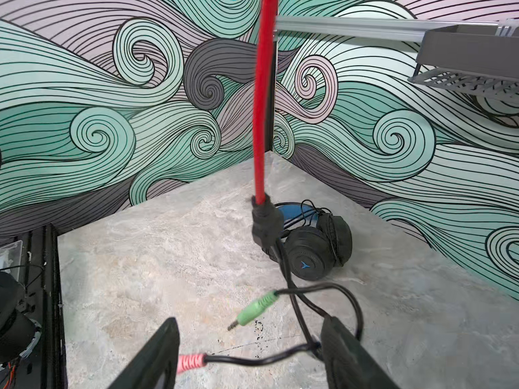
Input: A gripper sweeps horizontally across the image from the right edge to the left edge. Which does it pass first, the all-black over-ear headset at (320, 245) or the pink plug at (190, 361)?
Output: the all-black over-ear headset
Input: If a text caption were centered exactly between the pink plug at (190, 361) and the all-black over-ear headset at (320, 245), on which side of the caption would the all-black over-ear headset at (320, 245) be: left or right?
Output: right
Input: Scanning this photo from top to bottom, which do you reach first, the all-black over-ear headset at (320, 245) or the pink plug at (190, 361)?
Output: the all-black over-ear headset
